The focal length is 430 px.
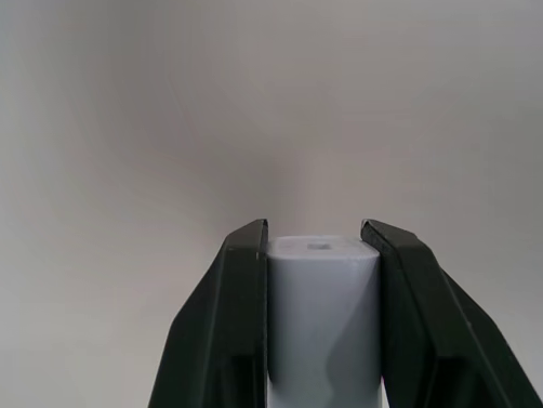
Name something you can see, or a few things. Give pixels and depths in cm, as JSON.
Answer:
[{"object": "white charger", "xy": [320, 352], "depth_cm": 7.5}]

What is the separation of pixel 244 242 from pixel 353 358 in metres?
0.028

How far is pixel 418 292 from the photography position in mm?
66

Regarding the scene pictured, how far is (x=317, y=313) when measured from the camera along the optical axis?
7.5 cm

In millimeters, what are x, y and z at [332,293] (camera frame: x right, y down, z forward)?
(11, 16, 75)

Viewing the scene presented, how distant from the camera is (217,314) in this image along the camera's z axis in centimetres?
6.4

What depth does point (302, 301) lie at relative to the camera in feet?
0.247

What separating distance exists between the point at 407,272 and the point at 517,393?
0.89 inches

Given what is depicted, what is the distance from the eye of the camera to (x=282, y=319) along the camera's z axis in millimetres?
76

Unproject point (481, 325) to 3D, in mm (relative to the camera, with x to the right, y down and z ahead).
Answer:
(32, 18, 64)

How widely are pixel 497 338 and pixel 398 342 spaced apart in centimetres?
1.4

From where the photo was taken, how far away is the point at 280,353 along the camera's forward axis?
0.250ft

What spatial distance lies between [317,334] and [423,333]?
0.065ft

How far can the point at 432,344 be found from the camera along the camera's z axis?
61mm

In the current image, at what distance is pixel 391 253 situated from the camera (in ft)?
0.249
